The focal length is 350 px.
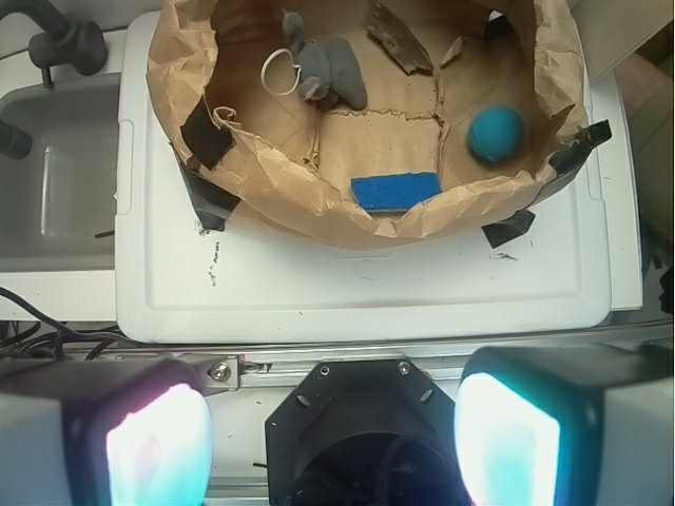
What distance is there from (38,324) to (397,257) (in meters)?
0.32

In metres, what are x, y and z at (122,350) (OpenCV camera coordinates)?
(-0.168, 0.079, 0.288)

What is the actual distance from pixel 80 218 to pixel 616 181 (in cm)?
51.3

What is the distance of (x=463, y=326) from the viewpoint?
0.28 metres

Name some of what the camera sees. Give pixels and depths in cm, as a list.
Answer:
- paper bowl [315, 200]: 16.2 cm
- blue ball [496, 134]: 26.1 cm
- sink basin [58, 185]: 34.9 cm

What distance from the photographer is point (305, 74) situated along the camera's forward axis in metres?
0.25

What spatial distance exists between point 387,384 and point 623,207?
25.7cm

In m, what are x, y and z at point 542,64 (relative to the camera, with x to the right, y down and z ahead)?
(0.130, -0.113, 0.191)

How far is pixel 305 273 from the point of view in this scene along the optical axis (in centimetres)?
28.3

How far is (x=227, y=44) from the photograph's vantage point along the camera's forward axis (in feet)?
0.96

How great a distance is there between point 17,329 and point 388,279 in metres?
0.34

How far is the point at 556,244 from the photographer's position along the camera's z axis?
0.28m

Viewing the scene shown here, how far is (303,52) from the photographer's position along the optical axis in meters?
0.25

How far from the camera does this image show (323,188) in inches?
6.27

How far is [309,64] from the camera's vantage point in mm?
251
